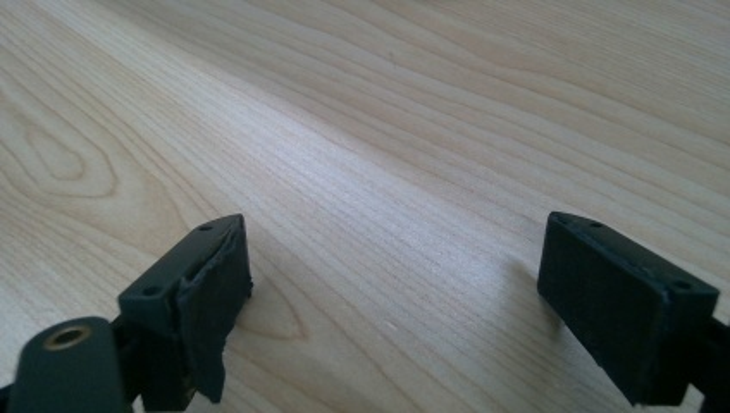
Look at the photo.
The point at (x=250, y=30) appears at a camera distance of 6.3 inches.
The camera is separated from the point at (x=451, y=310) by 4.1 inches.
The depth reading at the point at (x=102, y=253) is 4.4 inches.
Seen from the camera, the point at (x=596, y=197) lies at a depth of 4.7 inches.
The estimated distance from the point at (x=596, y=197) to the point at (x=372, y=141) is 2.9 inches.
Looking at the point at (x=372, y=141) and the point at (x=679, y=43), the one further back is the point at (x=679, y=43).
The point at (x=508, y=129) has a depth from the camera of 5.2 inches.
